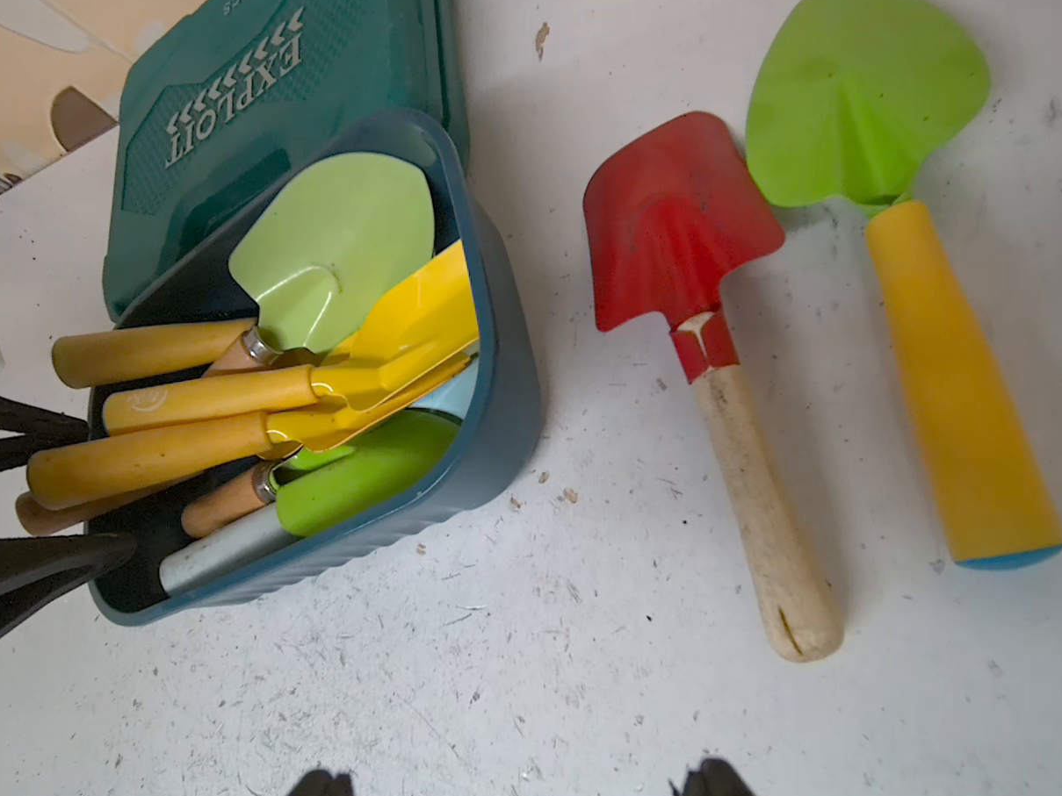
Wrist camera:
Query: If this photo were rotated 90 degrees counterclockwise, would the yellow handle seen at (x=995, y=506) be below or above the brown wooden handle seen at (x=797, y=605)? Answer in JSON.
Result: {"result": "above"}
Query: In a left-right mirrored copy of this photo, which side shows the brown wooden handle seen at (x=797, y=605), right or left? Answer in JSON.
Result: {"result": "left"}
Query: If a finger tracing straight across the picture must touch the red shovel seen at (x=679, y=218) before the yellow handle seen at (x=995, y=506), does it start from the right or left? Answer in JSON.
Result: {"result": "left"}
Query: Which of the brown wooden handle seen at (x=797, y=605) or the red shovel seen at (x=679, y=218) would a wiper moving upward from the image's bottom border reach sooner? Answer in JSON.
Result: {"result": "the brown wooden handle"}
